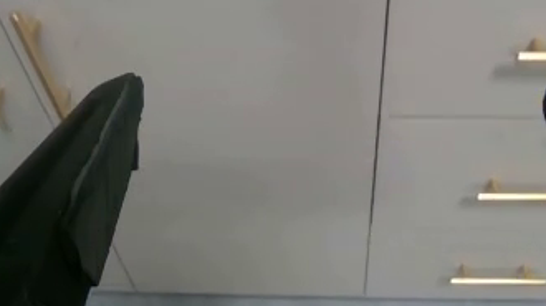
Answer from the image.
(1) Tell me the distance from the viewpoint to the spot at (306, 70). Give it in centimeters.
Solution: I'd estimate 54.3 centimeters.
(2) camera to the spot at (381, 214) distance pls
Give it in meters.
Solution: About 0.717 meters.
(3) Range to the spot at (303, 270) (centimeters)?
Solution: Maybe 84.0 centimeters.
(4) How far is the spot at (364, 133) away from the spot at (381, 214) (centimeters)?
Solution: About 15.7 centimeters apart.
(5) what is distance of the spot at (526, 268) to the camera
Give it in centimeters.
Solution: Close to 80.4 centimeters.
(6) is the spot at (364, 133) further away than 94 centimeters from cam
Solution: nope
